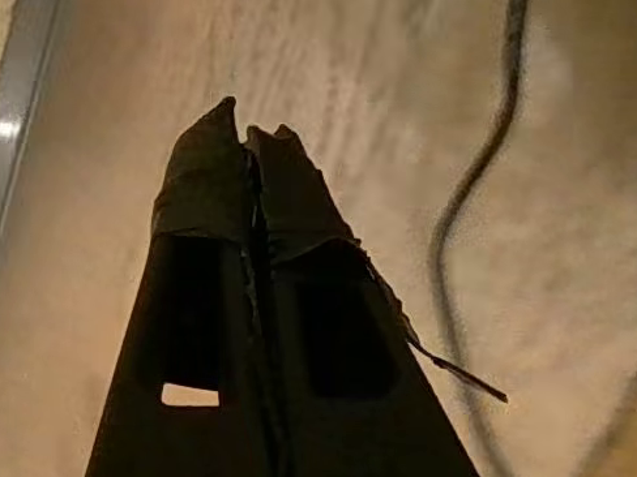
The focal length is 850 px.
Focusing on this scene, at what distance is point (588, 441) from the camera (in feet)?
2.158

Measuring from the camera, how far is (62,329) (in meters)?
0.617

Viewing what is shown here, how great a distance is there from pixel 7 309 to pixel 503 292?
35.4 centimetres

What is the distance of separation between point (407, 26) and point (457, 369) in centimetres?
24.5

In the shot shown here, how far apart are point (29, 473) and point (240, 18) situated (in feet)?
1.318

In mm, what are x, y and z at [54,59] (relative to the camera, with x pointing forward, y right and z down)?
(538, -175, -119)

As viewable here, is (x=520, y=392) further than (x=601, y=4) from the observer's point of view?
Yes

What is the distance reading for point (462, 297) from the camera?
61.4 centimetres

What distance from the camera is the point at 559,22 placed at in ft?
1.782

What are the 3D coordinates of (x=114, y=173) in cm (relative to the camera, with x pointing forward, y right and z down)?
(57.1, -14.1, -4.4)

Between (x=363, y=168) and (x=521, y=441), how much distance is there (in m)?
0.237

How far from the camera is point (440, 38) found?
0.544 m

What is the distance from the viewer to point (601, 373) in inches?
25.09

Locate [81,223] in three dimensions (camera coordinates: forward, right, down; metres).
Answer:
(0.585, -0.168, -0.010)

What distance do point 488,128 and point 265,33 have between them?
0.507 feet

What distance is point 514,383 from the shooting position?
64.0cm

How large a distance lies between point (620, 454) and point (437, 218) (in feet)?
0.735

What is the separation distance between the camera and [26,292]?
0.605m

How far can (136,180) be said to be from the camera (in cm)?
57.3
